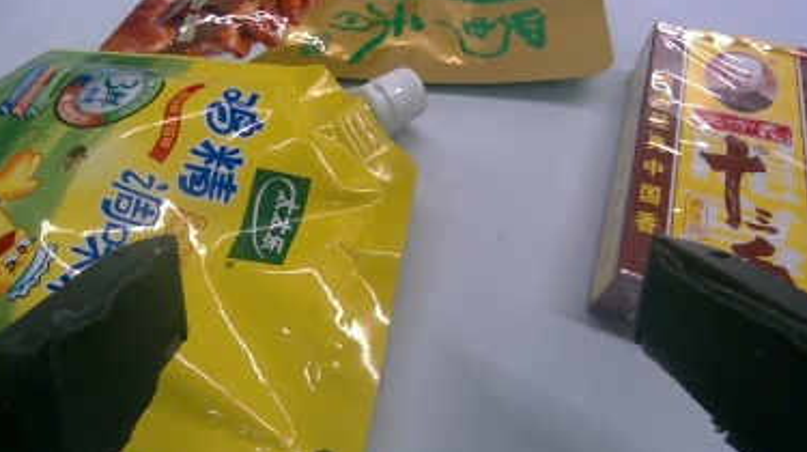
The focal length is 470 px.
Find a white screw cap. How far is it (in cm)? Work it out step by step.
Pixel: (392, 93)
Edge pixels: (373, 111), (419, 75)
Size in pixels = sqrt((419 - 373)**2 + (111 - 75)**2) = 58 px
True size ~ 2.1 cm
Distance from the camera = focal length * true size / size in pixels = 470 * 2.1 / 58 = 17.0 cm
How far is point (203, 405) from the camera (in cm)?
12.4
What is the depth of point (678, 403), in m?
0.13
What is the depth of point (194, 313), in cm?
13.7
